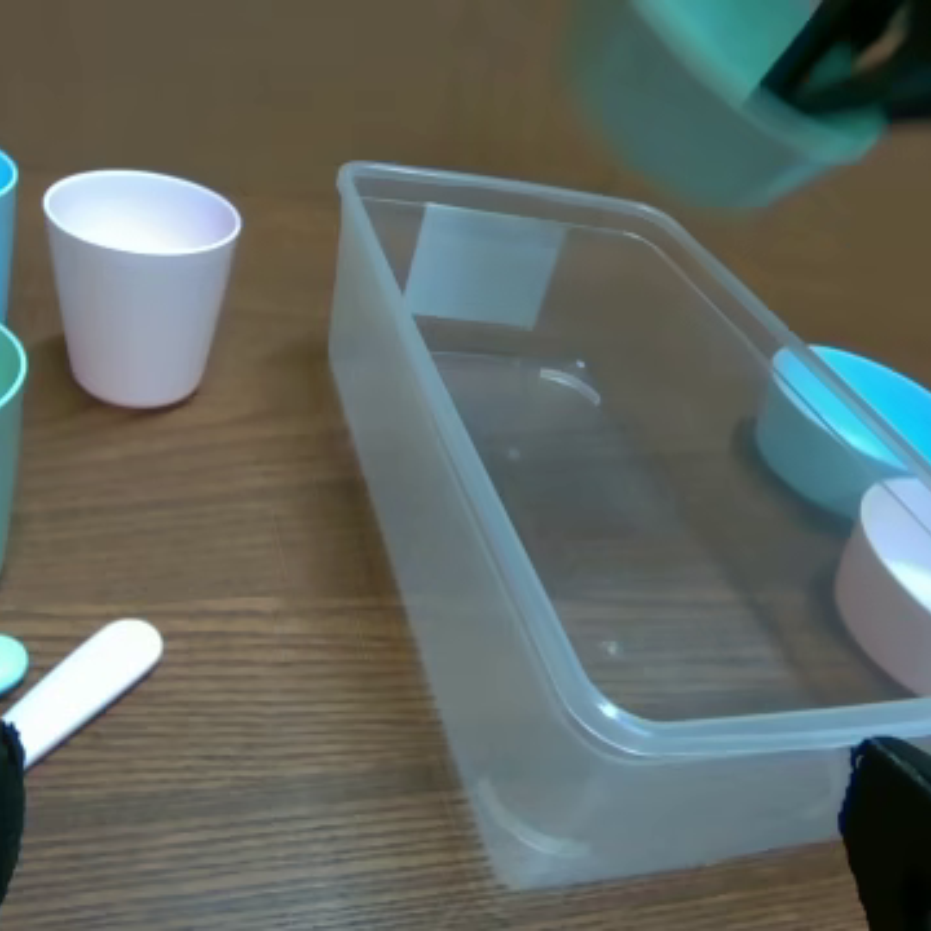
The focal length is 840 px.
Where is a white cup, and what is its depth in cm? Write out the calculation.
Location: (140, 228)
Opposite edges: (142, 171), (142, 407)
Apparent span = 407 - 171 = 236 px
Physical span ≈ 10.2 cm
Depth = focal length * physical span / apparent span = 840 * 10.2 / 236 = 36.3 cm
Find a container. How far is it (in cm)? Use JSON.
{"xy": [663, 694], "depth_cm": 32.2}
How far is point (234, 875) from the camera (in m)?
0.23
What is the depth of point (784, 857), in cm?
28.0
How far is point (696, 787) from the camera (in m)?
0.22
